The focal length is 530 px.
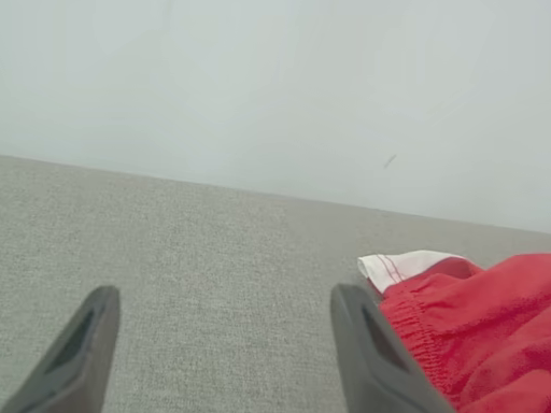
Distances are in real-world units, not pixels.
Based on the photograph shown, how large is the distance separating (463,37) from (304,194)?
232mm

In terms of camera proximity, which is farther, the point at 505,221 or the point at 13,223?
the point at 505,221

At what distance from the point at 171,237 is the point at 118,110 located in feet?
0.93

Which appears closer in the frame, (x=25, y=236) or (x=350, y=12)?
(x=25, y=236)

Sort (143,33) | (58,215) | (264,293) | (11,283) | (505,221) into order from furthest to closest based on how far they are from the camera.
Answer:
(505,221), (143,33), (58,215), (264,293), (11,283)

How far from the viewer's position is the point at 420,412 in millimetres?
74

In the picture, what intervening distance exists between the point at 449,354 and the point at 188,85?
0.42 m

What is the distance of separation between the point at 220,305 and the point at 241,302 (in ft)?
0.04

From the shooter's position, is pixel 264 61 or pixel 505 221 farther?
pixel 505 221

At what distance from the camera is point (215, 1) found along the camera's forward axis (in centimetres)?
54.4

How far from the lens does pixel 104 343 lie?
91 mm

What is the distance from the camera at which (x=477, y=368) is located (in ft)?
0.70

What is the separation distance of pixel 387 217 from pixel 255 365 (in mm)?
251

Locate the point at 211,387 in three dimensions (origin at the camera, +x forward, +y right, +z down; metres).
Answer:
(0.221, -0.028, 0.081)

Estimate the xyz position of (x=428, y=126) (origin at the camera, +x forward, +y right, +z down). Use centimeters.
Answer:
(62.9, 17.1, -8.8)

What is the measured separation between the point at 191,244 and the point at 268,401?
13.3 centimetres

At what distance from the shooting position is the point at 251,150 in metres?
0.61

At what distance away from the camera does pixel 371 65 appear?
59.2 centimetres

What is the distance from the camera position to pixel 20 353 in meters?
0.21

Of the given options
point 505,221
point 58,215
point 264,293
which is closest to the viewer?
point 264,293

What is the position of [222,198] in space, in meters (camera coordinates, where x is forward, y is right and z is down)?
(0.411, -0.043, -0.006)

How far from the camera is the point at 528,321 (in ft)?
0.77

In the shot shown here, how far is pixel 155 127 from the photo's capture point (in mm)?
581
